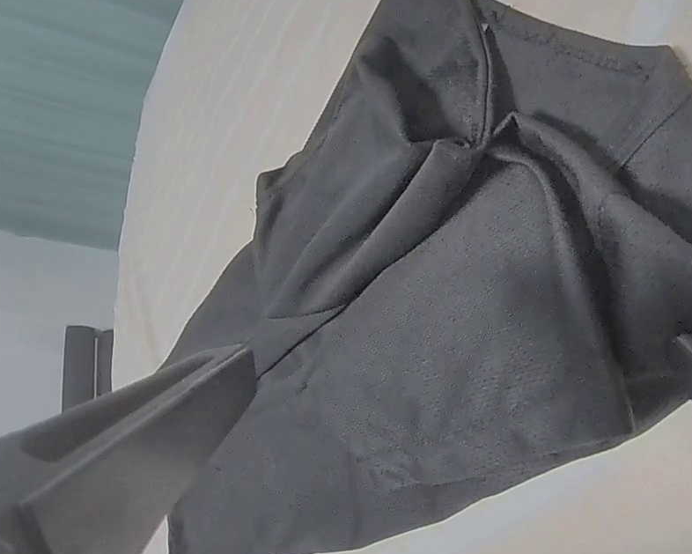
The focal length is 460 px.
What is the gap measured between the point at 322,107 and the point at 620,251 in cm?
22.4

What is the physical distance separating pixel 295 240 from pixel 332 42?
0.461ft

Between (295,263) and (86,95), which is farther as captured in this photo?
(86,95)

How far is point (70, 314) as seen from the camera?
2369 millimetres

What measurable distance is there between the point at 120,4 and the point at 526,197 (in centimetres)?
189.2

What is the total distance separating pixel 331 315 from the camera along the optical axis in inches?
8.92

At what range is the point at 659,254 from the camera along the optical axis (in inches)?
3.58

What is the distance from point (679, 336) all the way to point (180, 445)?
99 millimetres

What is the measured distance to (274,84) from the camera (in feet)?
1.203

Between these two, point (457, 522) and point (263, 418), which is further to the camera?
point (263, 418)

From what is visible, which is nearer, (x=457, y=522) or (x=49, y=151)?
(x=457, y=522)

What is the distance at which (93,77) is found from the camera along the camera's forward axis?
172.0 cm

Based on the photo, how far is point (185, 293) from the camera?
537 mm

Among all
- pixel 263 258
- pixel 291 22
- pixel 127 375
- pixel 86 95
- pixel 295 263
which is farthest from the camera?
pixel 86 95

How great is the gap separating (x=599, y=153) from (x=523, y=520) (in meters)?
0.122

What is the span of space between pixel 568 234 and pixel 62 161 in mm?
2449

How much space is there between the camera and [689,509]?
0.104m

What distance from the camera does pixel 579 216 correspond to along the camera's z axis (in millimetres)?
114

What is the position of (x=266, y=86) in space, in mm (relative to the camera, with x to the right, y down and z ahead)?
(-75, -161, 382)

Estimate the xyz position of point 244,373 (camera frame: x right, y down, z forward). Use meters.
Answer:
(-0.022, 0.021, 0.104)

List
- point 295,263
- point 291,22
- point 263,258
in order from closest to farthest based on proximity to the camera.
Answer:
point 295,263, point 263,258, point 291,22

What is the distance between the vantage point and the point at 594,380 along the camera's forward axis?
10.4 centimetres

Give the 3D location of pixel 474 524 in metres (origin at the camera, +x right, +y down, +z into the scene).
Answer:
(0.042, 0.092, 0.163)
